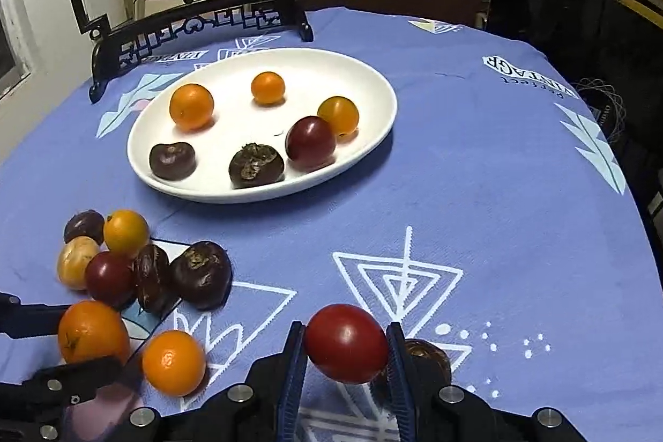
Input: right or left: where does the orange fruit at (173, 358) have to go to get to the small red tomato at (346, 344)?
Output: right
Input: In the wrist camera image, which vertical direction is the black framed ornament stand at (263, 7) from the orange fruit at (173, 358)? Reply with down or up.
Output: up
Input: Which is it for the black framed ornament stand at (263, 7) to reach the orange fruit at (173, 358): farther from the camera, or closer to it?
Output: closer
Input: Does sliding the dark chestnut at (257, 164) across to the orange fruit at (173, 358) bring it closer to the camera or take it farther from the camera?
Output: closer
